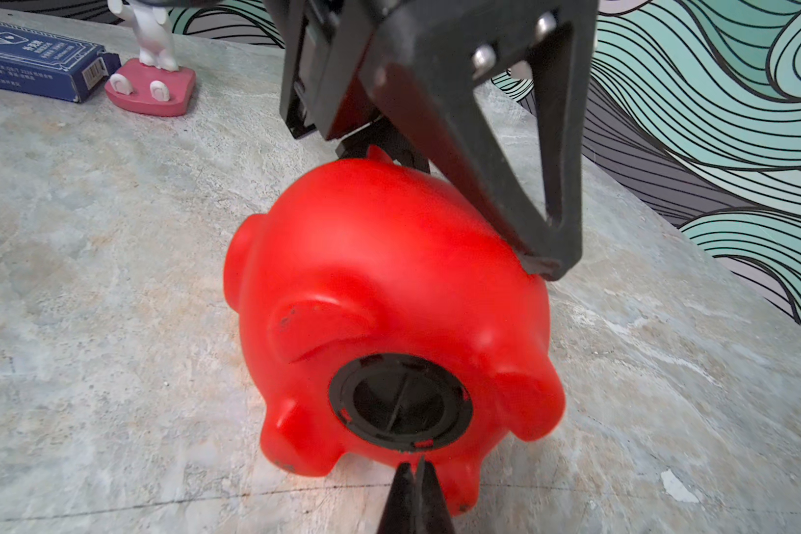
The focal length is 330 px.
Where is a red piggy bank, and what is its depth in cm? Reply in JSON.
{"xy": [389, 303], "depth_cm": 8.4}
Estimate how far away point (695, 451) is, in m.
0.206
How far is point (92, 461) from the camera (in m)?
0.120
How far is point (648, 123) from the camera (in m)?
0.444
